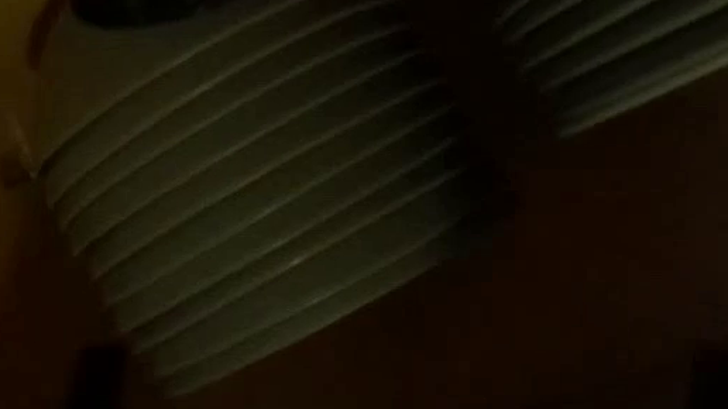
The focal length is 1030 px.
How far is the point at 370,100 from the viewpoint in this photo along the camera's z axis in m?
0.358

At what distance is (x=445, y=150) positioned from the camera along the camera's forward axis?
0.376 meters

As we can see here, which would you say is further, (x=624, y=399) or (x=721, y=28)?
(x=624, y=399)

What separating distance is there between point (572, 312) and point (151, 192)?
273 millimetres

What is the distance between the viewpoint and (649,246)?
52.4 cm

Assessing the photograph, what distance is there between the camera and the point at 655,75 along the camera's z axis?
0.877ft

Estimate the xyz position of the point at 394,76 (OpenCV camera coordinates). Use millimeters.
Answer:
(9, -44, 367)

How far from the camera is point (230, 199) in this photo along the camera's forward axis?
344mm

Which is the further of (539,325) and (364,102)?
(539,325)

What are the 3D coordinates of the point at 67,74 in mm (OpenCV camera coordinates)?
(-106, -47, 362)

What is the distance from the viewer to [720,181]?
0.507m

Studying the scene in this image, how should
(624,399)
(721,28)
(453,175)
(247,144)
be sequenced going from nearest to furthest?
(721,28) < (247,144) < (453,175) < (624,399)

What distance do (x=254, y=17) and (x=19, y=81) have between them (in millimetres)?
190

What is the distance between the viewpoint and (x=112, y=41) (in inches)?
13.76

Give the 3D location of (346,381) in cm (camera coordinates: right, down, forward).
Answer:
(-1.1, 10.2, 59.7)

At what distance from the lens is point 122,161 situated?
0.347m

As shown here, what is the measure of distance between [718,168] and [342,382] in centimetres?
22.9

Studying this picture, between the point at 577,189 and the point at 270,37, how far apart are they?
0.236 meters

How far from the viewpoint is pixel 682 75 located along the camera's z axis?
26.2 cm

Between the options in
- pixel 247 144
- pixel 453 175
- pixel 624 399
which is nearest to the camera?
pixel 247 144

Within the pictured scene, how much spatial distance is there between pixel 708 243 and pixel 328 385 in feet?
0.718

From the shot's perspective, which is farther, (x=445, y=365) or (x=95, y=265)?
(x=445, y=365)

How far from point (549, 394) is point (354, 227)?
24.4 centimetres
